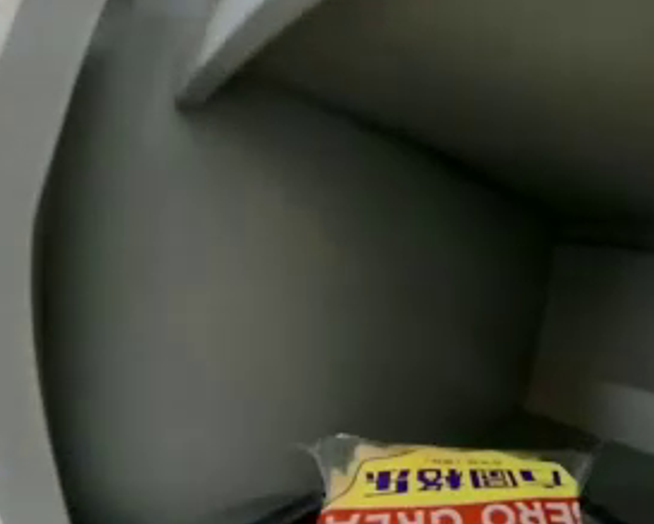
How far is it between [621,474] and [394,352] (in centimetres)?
22.0

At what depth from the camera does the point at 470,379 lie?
0.848 feet

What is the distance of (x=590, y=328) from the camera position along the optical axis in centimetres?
27.9

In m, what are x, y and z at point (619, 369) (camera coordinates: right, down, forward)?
(0.264, 0.094, 0.249)

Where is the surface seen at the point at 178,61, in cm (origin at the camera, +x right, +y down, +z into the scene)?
(-6.1, -7.8, 14.0)

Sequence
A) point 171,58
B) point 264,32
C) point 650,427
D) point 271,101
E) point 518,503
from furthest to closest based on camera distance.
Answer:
point 650,427, point 271,101, point 171,58, point 264,32, point 518,503

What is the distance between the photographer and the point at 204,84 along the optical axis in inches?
4.78

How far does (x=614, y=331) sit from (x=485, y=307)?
0.470 ft

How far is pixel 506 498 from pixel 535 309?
28.5 centimetres

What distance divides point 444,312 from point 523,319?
4.71 inches

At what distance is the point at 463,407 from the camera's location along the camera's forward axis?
0.256 m

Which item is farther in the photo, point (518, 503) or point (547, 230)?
point (547, 230)

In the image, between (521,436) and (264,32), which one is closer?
(264,32)

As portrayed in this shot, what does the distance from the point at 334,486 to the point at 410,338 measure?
144 millimetres

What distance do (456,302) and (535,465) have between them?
168 mm

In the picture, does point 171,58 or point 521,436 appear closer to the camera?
point 171,58

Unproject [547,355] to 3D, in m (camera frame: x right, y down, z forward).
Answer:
(0.222, 0.093, 0.313)

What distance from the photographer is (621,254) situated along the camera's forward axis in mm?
264

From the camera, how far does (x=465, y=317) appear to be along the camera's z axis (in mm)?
247

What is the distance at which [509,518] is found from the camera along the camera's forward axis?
0.209ft

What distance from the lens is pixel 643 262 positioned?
246 millimetres

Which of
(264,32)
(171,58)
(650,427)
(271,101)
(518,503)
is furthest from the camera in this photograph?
(650,427)

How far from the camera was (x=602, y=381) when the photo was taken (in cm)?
26.0
